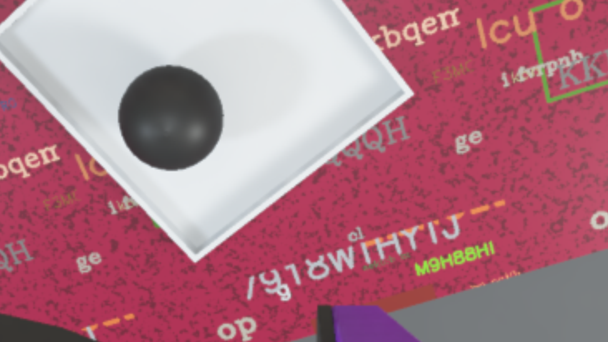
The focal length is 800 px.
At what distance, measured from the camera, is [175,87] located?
16.08 inches

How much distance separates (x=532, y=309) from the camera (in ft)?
1.721

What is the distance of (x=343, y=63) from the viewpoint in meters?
0.457

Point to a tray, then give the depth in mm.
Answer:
[215,25], 446 mm

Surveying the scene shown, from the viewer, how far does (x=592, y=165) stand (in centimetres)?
49.1

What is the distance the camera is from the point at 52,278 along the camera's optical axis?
494mm

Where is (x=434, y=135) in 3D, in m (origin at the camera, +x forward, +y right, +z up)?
(0.478, 0.076, 0.021)

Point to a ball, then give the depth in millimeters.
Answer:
(170, 118), 404 millimeters

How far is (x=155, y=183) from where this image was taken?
47.4 centimetres

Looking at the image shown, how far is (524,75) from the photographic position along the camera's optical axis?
469 millimetres

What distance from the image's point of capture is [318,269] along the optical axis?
1.651 feet
